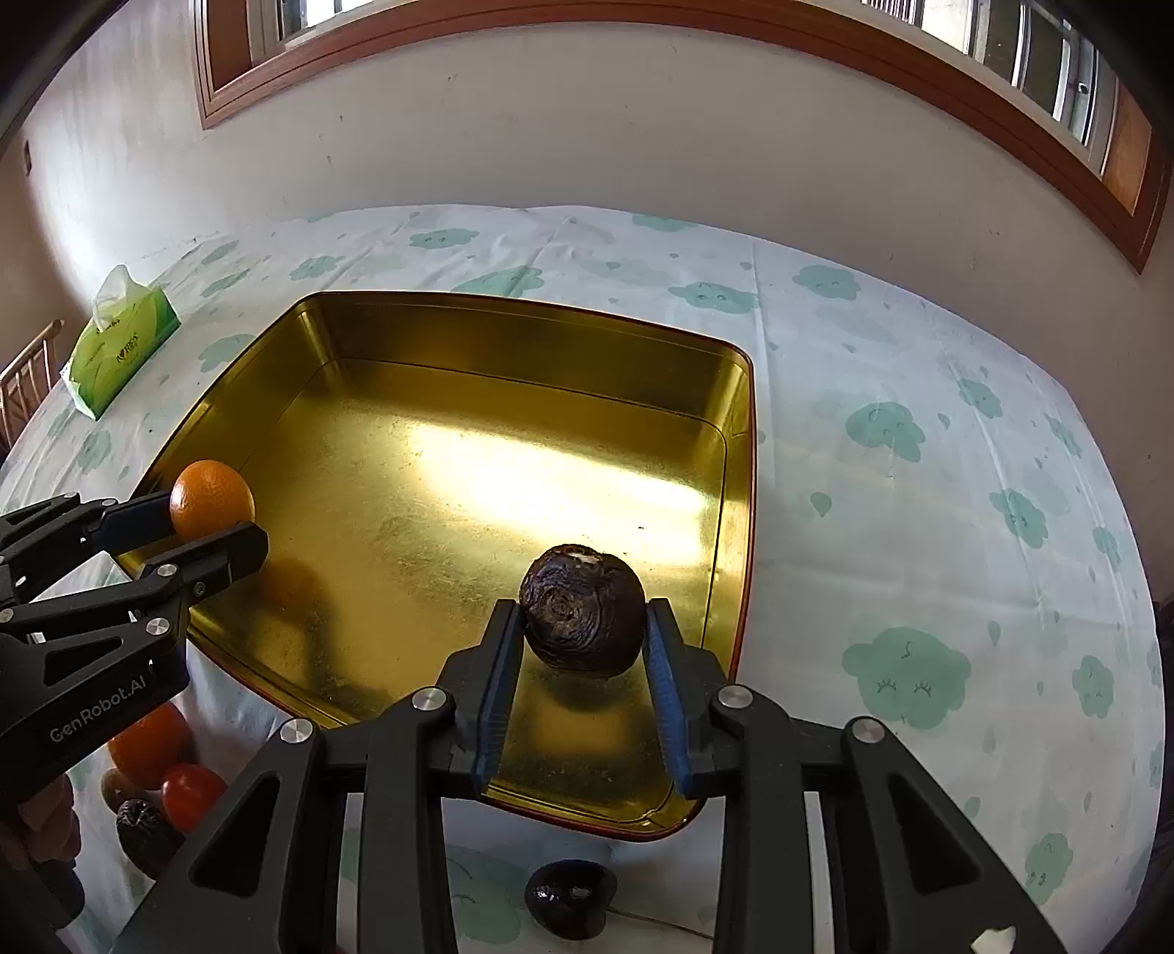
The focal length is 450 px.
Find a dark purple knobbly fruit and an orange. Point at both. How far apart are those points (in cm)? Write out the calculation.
Dark purple knobbly fruit: pixel (580, 597), depth ~ 10.9 cm
Orange: pixel (210, 494), depth ~ 12.1 cm
Difference across the image ~ 13.6 cm
Depth difference = 12.1 - 10.9 = 1.2 cm
Straight-line distance = sqrt(difference across the image**2 + depth difference**2) = sqrt(13.6**2 + 1.2**2) = 13.7 cm
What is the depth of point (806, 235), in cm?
42.5
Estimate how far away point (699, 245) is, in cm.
33.8
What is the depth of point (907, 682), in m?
0.139
